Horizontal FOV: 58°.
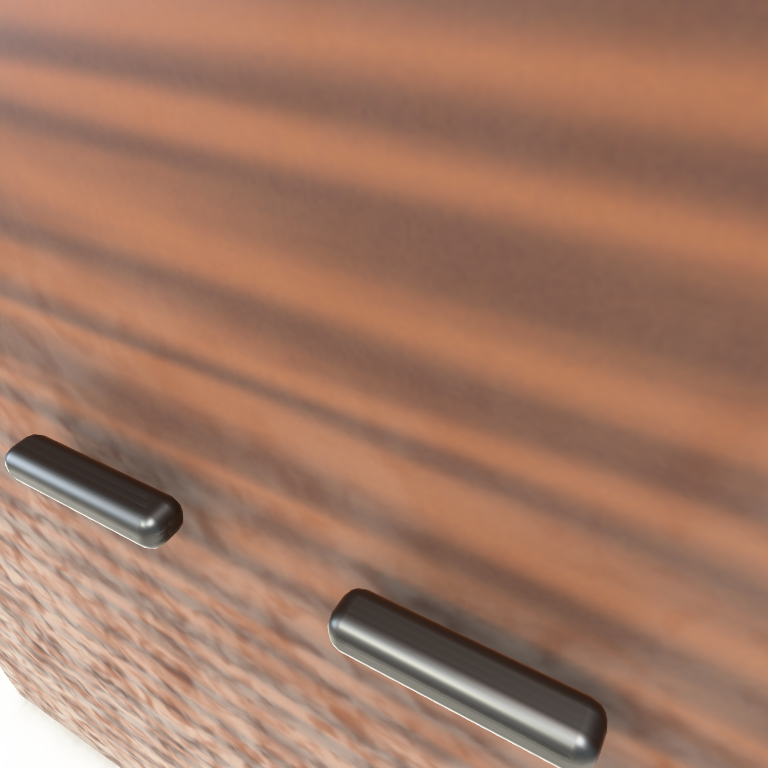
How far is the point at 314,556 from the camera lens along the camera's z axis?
1.235 feet

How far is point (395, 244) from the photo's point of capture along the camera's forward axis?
0.230 meters

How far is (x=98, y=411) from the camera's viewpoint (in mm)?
413

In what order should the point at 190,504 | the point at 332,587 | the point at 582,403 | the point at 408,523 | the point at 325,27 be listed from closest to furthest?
the point at 325,27 < the point at 582,403 < the point at 408,523 < the point at 332,587 < the point at 190,504

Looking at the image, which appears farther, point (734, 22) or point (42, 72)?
point (42, 72)

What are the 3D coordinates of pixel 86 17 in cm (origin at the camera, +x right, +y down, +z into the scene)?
(-10.5, -12.9, 24.4)

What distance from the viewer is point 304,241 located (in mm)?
251

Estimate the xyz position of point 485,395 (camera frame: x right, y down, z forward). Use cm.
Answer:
(3.6, 0.4, 24.7)

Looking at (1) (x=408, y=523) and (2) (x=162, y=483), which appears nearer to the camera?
(1) (x=408, y=523)

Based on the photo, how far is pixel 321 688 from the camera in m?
0.474

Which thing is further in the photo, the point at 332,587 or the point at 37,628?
the point at 37,628

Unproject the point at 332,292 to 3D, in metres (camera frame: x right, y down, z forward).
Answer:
(-0.019, -0.034, 0.258)

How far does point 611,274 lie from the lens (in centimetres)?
19.7

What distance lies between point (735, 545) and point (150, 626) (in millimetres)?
505

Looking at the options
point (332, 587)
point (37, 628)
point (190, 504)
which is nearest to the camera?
point (332, 587)

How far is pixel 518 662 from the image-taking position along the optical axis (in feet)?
0.995

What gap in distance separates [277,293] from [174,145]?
0.216 feet

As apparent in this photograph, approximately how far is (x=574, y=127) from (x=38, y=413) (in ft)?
1.331

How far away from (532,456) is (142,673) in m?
0.587

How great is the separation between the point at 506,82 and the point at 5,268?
0.306 metres

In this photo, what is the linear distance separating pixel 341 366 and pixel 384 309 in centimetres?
3.9

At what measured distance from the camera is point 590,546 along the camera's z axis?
263 mm

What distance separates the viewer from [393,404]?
27.5 centimetres
